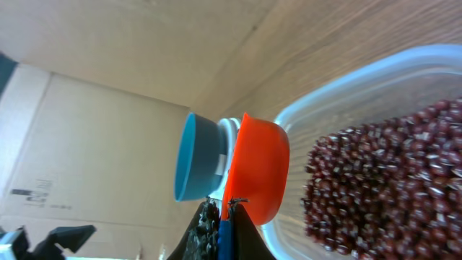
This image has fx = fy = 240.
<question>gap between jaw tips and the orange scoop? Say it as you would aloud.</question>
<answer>One inch.</answer>
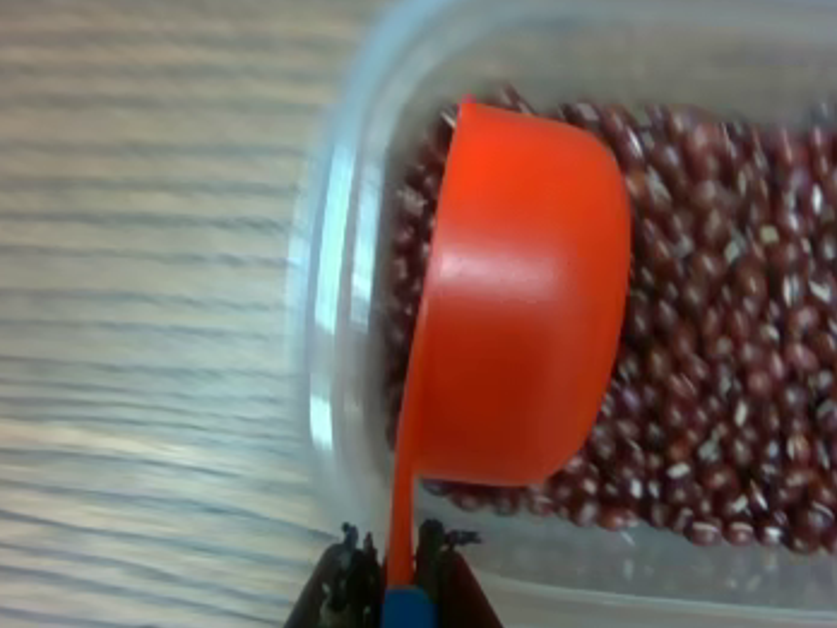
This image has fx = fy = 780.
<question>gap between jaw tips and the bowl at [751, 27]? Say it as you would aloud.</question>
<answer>Four inches.</answer>
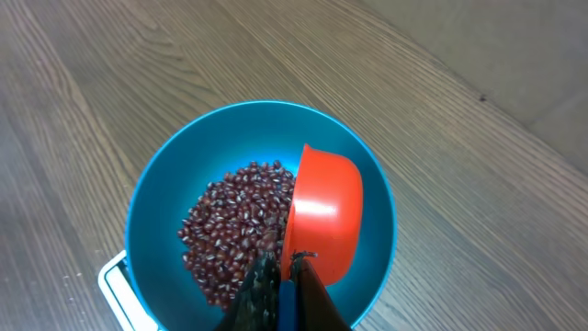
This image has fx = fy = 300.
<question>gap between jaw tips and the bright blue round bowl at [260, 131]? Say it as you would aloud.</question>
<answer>Six inches.</answer>
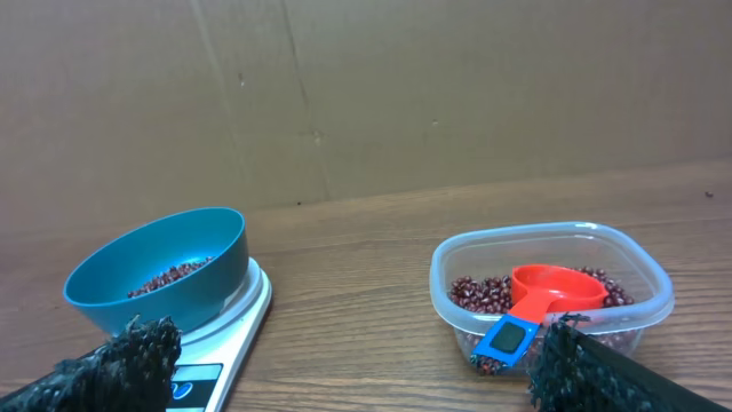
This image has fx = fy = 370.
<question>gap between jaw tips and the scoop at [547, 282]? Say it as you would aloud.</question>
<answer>Ten inches.</answer>
